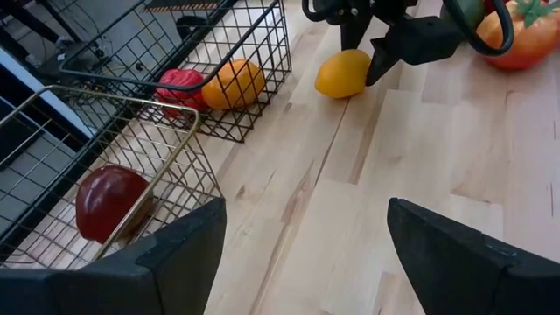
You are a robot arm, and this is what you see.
- What is the distance between the camera and the point at (17, 242)? [centimetres] Number only.
= 37.8
- Compute the depth of the point at (413, 256) in camera coordinates. [centimetres] Number only.
= 8.9
- What is the true 3D distance from the point at (276, 227) to the point at (452, 178)? [centimetres] Number only.
= 18.6
- How far is the point at (516, 181) from me, looking through this camera? [centimetres] Number only.
= 26.5
